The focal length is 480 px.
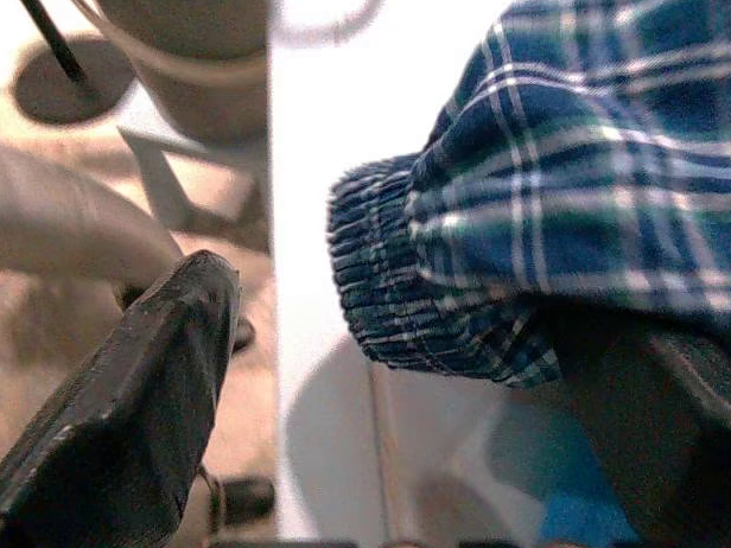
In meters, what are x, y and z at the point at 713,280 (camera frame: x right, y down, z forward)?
(0.049, 0.001, 0.068)

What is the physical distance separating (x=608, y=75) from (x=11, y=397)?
993 millimetres

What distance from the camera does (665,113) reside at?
0.08 metres

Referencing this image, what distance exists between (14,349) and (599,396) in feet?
3.30

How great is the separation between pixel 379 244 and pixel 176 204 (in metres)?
0.88

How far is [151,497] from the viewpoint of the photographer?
0.07 meters

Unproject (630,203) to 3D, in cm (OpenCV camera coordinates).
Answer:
(3.9, -1.0, 7.1)

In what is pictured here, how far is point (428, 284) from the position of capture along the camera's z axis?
9.8 centimetres

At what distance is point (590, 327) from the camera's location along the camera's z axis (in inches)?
3.17

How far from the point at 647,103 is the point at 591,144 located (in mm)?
18

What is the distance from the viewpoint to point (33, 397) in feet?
2.63

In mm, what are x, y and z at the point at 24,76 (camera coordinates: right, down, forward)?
(-746, -432, 1034)

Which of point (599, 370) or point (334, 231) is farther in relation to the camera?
point (334, 231)

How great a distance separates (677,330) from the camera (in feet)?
0.23

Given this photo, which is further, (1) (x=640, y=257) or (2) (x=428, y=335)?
(2) (x=428, y=335)

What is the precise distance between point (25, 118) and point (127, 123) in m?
0.46

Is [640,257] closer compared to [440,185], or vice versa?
[640,257]

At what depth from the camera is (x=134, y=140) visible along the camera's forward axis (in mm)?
723

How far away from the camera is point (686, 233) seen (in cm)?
7.0

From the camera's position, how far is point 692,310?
0.07m

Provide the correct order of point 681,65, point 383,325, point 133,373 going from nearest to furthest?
point 133,373
point 681,65
point 383,325

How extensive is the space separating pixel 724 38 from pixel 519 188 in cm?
4.2

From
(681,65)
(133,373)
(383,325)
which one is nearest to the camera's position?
(133,373)
